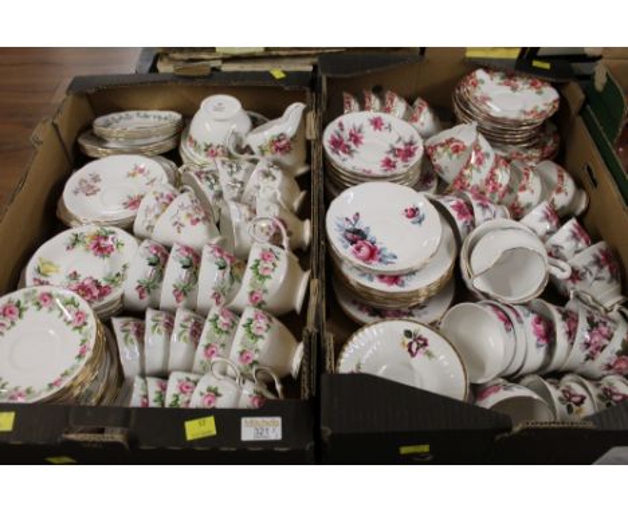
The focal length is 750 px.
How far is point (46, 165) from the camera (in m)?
0.97
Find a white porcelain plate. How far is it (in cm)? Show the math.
Pixel: (405, 357)
Edge pixels: (346, 342), (466, 373)
Span in pixels = sqrt((466 - 346)^2 + (373 - 342)^2) = 124 px
True span: about 13.5 cm
Depth = focal length * true span / span in pixels = 750 * 13.5 / 124 = 81.7 cm
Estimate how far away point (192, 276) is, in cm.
85.0
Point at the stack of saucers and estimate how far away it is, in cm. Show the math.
Pixel: (389, 252)
Edge pixels: (350, 188), (432, 321)
Span in pixels = sqrt((432 - 350)^2 + (321 - 188)^2) = 156 px
True span: about 18.2 cm
Depth = focal length * true span / span in pixels = 750 * 18.2 / 156 = 87.5 cm
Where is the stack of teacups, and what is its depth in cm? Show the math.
Pixel: (205, 357)
Edge pixels: (121, 358), (302, 355)
Span in pixels = sqrt((302 - 121)^2 + (358 - 355)^2) = 181 px
True span: about 19.2 cm
Depth = focal length * true span / span in pixels = 750 * 19.2 / 181 = 79.6 cm
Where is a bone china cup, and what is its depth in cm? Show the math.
Pixel: (477, 341)
Edge pixels: (456, 304), (495, 375)
Span in pixels = sqrt((495 - 456)^2 + (375 - 304)^2) = 81 px
True span: about 9.1 cm
Depth = focal length * true span / span in pixels = 750 * 9.1 / 81 = 84.3 cm
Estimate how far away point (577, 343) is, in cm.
82.3
